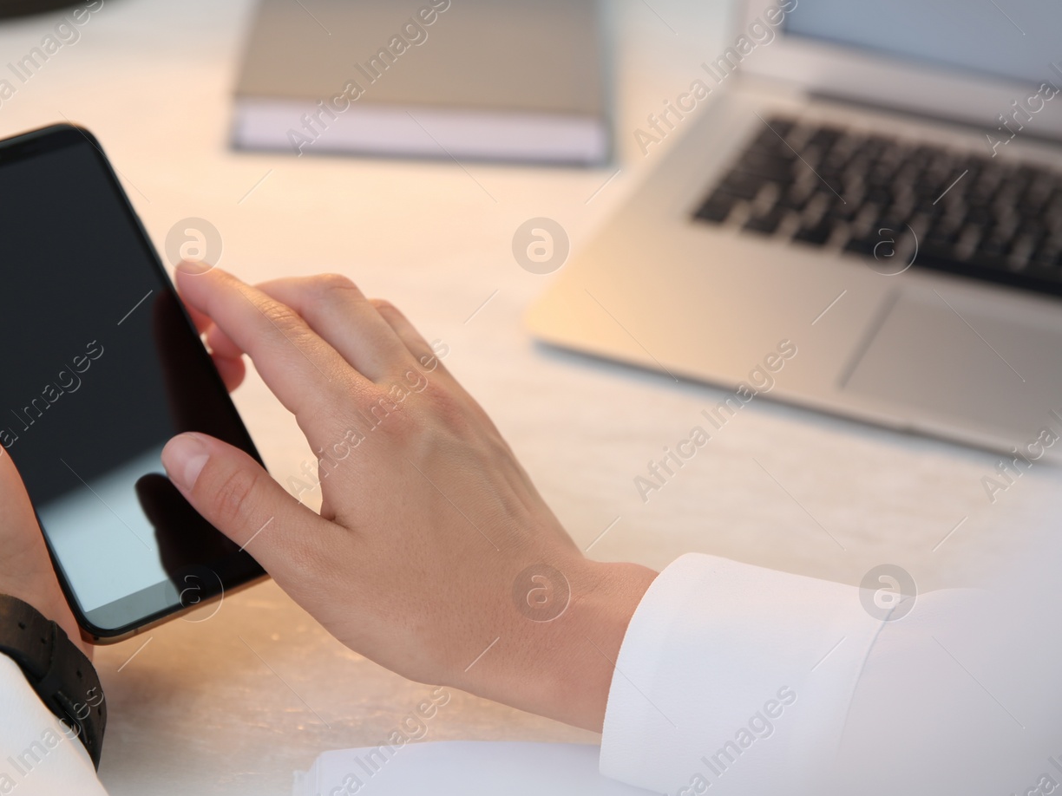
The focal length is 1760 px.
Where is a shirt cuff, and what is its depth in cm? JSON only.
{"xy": [733, 685], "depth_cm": 47.6}
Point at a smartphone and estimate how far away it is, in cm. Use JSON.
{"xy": [73, 366], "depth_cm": 53.6}
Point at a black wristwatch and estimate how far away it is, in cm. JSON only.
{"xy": [4, 637], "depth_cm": 46.8}
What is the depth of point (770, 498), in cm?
59.0
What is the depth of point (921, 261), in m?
0.654
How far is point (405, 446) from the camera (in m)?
0.522
